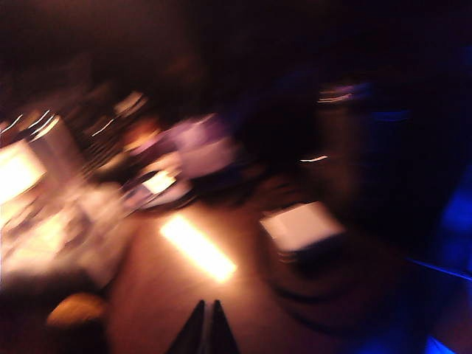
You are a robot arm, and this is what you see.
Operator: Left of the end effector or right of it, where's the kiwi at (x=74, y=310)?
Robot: left
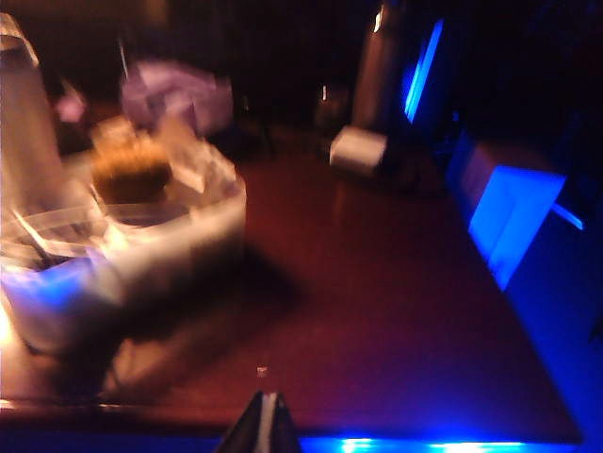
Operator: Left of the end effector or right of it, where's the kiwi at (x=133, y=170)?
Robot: left
